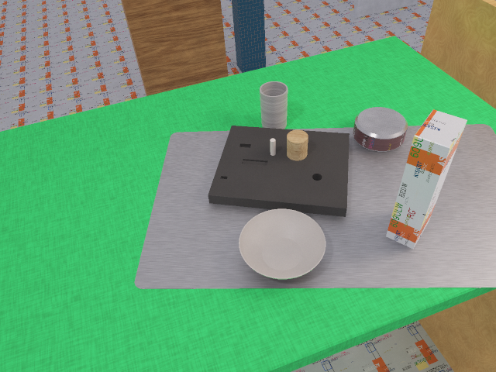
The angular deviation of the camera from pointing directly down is 45°.
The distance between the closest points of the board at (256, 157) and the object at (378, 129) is 1.1 centimetres.
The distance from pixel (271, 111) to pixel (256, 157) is 9.4 centimetres.
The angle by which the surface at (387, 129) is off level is 0°.
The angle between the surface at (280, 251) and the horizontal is 0°.
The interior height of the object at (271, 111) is 7.1 centimetres.
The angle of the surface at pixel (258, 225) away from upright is 45°.
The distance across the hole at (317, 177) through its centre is 1.5 centimetres.
